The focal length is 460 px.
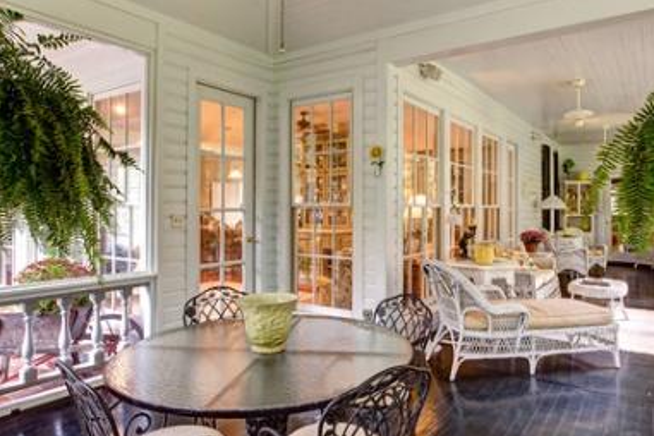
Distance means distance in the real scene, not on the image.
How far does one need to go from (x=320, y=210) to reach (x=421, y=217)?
119 centimetres

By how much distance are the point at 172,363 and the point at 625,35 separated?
5040 millimetres

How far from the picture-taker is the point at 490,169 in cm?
679

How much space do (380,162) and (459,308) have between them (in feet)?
4.59

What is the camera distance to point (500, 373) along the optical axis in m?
3.70

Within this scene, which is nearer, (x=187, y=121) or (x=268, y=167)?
(x=187, y=121)

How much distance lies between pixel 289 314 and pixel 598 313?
9.78 ft

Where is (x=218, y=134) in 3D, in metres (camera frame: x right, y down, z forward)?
(-0.98, -0.77, 4.23)

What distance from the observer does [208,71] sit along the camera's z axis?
402cm

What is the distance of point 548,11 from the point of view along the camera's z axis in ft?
10.2

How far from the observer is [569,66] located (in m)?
5.32

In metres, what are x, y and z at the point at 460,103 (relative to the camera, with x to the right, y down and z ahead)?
(1.70, -1.45, 5.65)

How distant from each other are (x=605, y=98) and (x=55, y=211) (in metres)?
7.68

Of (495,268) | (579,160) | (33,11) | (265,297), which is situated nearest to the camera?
(265,297)

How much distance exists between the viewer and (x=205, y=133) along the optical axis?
4.12m

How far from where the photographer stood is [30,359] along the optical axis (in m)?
3.23

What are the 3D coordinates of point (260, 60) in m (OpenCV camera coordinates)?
(-0.65, -1.56, 4.49)

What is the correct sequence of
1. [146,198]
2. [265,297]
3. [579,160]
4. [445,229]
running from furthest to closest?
[579,160], [445,229], [146,198], [265,297]

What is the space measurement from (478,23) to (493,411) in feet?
9.25

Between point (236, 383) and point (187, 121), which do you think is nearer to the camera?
point (236, 383)

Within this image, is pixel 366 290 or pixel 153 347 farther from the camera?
pixel 366 290

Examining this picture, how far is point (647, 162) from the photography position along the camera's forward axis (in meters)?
1.72

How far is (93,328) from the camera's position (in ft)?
11.7
